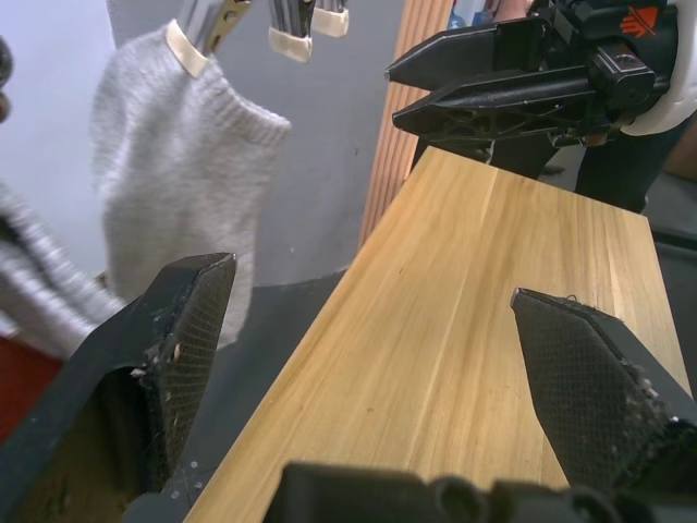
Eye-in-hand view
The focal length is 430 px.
Question: Point column 407, row 449 further away than point column 596, row 380? Reply YES or NO.
Answer: YES.

Question: I'm trying to figure out if point column 472, row 101 or point column 139, row 471 is closer to the camera. Which?
Answer: point column 139, row 471

Question: Say which is nearer to the lens: point column 418, row 262 or point column 585, row 96.
Answer: point column 585, row 96

Question: What's the depth of point column 482, row 366 in this frame (cm)?
Answer: 32.2

Question: Roughly how far is point column 596, row 380 from point column 139, row 471 in the actual scene (cm)?
Answer: 7.6

Question: Estimate the distance that separates point column 418, row 262 and point column 482, row 366. Use cm.
Answer: 11.8

